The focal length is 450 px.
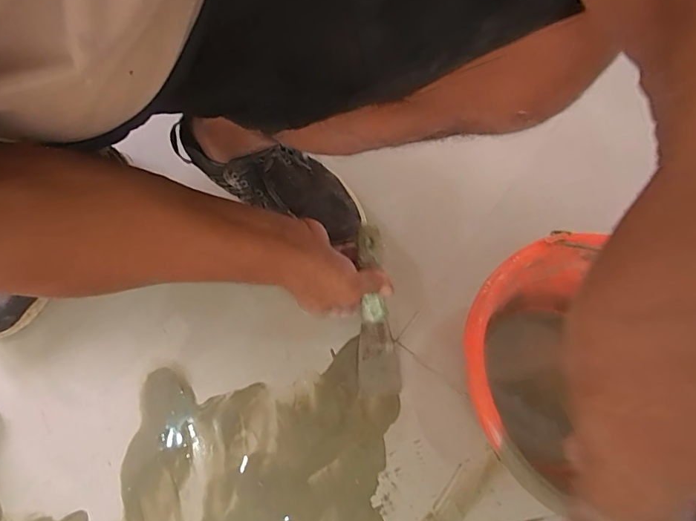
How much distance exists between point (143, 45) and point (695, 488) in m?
0.314

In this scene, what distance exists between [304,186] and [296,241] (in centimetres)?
17.5

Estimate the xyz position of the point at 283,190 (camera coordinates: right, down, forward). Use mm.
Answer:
(-80, -85, 539)

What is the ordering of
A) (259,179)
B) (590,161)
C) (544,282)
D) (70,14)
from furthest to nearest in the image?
(590,161) → (259,179) → (544,282) → (70,14)

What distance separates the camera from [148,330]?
0.536m

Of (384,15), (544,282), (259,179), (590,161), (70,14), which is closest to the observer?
(70,14)

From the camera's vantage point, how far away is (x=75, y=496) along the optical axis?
47.8cm

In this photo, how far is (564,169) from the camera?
627 millimetres

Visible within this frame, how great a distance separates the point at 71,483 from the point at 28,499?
4.9cm

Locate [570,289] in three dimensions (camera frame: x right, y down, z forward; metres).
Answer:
(0.232, 0.031, 0.495)

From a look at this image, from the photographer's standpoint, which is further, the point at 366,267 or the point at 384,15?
the point at 366,267

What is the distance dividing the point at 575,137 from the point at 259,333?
0.501 m

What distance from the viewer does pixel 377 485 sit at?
0.492 meters

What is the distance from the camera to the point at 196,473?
1.600 feet

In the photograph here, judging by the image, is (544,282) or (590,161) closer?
(544,282)

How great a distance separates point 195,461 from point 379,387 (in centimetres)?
22.4

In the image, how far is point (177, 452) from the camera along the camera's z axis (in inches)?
19.47

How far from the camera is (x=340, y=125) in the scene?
0.318m

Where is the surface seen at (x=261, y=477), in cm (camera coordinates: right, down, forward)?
(-9.9, 24.2, 49.1)

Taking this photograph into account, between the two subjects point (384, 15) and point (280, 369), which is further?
point (280, 369)

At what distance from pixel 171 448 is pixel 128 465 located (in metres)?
0.052

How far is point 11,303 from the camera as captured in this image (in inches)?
20.27

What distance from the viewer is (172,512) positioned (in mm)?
475
